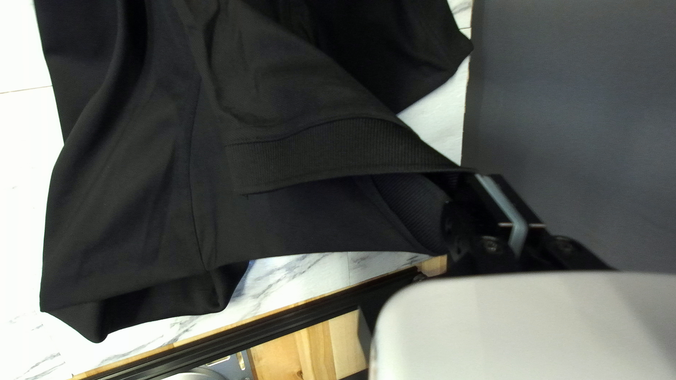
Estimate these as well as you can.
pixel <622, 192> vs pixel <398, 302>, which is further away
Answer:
pixel <622, 192>
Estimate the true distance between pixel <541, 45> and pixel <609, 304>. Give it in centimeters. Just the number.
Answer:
35.3
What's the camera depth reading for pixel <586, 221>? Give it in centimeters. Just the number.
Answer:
36.9
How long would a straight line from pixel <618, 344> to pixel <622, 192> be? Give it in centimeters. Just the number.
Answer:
33.7
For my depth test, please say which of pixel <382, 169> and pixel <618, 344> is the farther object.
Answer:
pixel <382, 169>
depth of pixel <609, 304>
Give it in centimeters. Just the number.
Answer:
7.3
